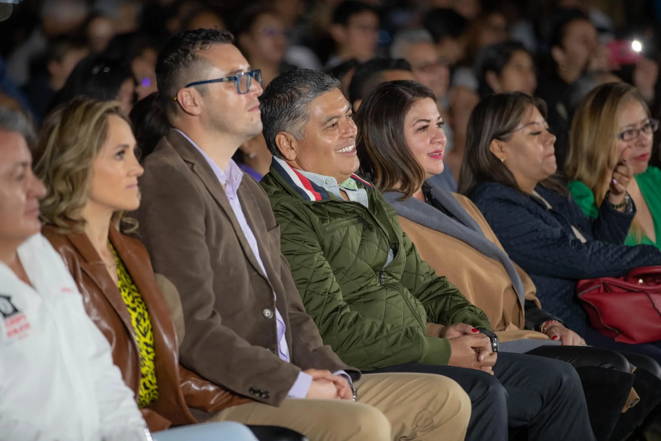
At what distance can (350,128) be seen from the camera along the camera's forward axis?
6055 mm

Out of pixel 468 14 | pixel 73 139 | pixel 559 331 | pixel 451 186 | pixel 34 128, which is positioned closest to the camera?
pixel 73 139

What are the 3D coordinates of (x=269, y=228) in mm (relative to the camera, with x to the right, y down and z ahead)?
(-184, 24, 5234)

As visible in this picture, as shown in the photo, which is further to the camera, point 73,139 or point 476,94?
point 476,94

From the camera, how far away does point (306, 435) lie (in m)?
4.40

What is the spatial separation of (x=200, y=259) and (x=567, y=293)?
11.0ft

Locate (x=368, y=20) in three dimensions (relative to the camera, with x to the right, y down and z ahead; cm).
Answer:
(27, -141, 1241)

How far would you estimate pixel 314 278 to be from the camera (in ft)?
17.7

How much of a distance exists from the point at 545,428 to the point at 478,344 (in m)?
0.48

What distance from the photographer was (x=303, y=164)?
19.7 feet

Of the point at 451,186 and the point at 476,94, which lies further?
the point at 476,94

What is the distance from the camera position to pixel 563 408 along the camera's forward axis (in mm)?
5844

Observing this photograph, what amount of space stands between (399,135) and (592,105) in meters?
2.37

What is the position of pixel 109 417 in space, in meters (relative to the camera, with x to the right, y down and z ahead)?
(-0.47, 0.41, 3.69)

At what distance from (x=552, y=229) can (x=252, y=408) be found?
3012mm

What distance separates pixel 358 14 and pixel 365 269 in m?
6.87

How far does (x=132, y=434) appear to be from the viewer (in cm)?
365

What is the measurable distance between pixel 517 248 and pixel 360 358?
2085 mm

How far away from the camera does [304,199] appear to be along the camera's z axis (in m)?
5.66

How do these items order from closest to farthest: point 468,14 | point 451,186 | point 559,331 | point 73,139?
point 73,139 → point 559,331 → point 451,186 → point 468,14

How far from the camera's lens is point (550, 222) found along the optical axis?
755 centimetres

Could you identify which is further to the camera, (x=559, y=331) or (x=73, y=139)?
(x=559, y=331)

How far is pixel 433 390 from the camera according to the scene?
196 inches
